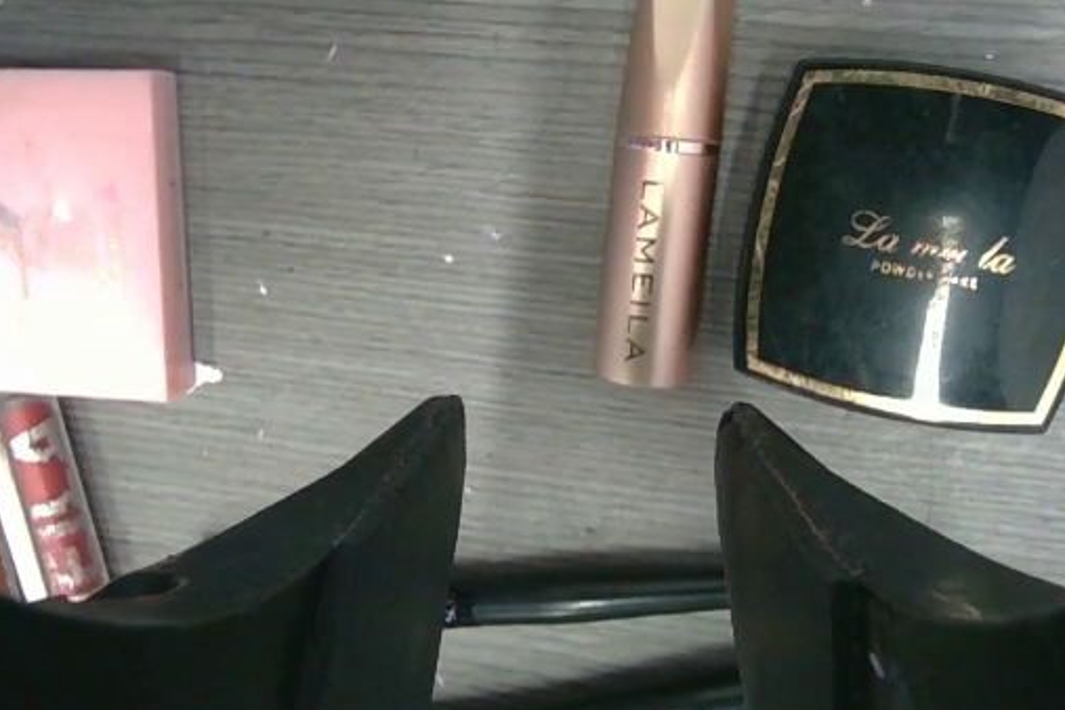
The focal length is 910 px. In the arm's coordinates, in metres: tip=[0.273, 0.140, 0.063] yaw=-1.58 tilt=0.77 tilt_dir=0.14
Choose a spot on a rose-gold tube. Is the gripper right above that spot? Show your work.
Rose-gold tube: pixel (677, 57)
Spot straight below the gripper: (609, 384)
Offset right in the picture ≈ 0.013 m
Offset up in the picture ≈ 0.062 m
Picture right, in the arm's axes = (cos(yaw), sin(yaw)) = (cos(-1.58), sin(-1.58)) = (-0.009, -1.000)
Picture up, in the arm's axes = (-sin(yaw), cos(yaw)) = (1.000, -0.009)
Move = offset right × picture right + offset up × picture up = 0.013 × (-0.009, -1.000) + 0.062 × (1.000, -0.009) = (0.062, -0.014) m
Goal = tip + move = (0.273, 0.140) + (0.062, -0.014) = (0.335, 0.126) m
Length of the move = √(0.062² + (-0.014)²) = 0.064 m
Lined up (within 0.02 m)? 0.064 ≥ 0.02, so no
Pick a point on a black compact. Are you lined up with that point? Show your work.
Black compact: pixel (944, 175)
Spot straight below the gripper: (609, 384)
Offset right in the picture ≈ 0.062 m
Offset up in the picture ≈ 0.041 m
Picture right, in the arm's axes = (cos(yaw), sin(yaw)) = (cos(-1.58), sin(-1.58)) = (-0.009, -1.000)
Picture up, in the arm's axes = (-sin(yaw), cos(yaw)) = (1.000, -0.009)
Move = offset right × picture right + offset up × picture up = 0.062 × (-0.009, -1.000) + 0.041 × (1.000, -0.009) = (0.040, -0.062) m
Goal = tip + move = (0.273, 0.140) + (0.040, -0.062) = (0.313, 0.078) m
Length of the move = √(0.040² + (-0.062)²) = 0.074 m
Lined up (within 0.02 m)? 0.074 ≥ 0.02, so no
